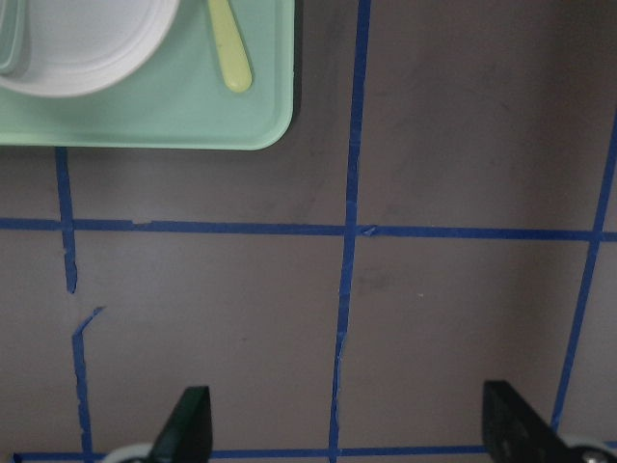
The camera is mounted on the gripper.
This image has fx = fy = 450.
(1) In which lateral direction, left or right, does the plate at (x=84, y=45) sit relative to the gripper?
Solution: left
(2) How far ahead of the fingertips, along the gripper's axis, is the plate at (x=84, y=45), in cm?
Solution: 20.3
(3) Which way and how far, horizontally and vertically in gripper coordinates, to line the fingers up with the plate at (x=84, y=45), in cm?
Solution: left 18.9, then up 18.2
